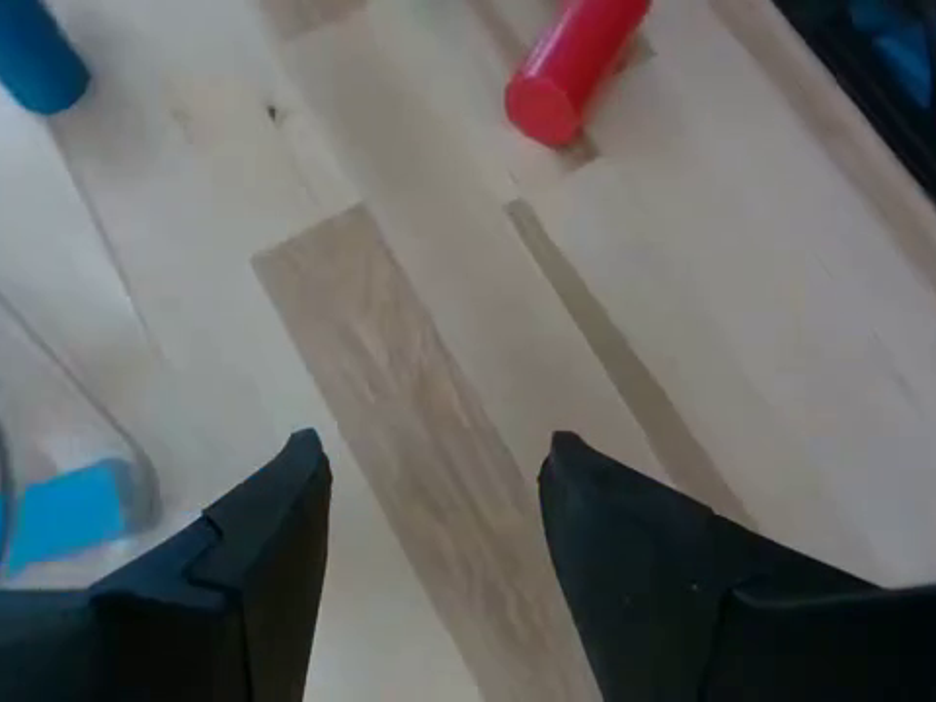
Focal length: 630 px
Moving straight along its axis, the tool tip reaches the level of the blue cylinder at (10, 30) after 12.4 centimeters.
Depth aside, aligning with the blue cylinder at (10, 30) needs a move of 12.6 centimeters left and 8.5 centimeters up.
